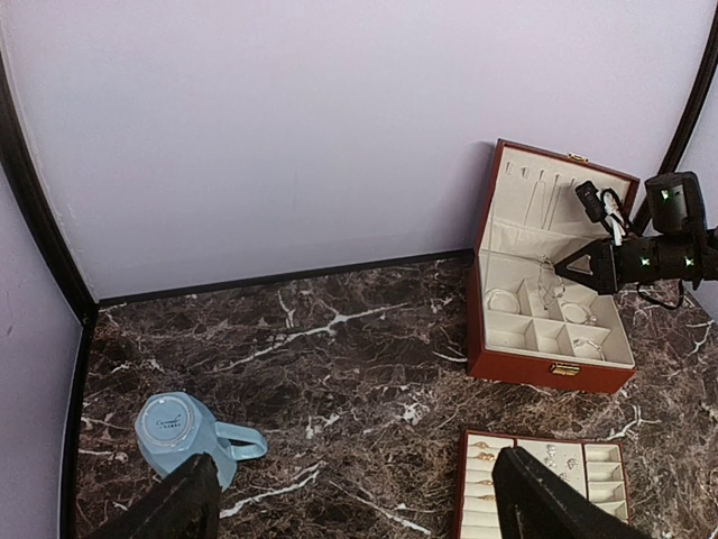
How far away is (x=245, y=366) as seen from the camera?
1.476 feet

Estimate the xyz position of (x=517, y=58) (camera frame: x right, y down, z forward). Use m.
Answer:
(0.230, -0.289, 0.436)

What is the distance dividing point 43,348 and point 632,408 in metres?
0.804

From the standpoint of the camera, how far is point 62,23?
26.9 cm

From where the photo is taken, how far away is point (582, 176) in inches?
18.67

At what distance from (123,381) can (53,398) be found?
0.114 metres

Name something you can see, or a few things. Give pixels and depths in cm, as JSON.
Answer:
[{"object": "blue cup", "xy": [180, 432], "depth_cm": 27.4}]

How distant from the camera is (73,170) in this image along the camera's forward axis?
387 mm

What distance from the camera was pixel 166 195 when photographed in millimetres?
453

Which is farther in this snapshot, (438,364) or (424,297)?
(424,297)

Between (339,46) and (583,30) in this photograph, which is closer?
(339,46)

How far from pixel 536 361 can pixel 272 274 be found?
1.313 feet

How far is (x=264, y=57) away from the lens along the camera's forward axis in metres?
0.373

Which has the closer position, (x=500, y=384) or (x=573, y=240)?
(x=500, y=384)

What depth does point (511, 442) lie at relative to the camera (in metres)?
0.369

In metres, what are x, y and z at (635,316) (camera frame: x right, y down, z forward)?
(0.507, 0.080, 0.549)

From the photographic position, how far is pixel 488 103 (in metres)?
0.478

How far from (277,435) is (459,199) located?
43.1cm
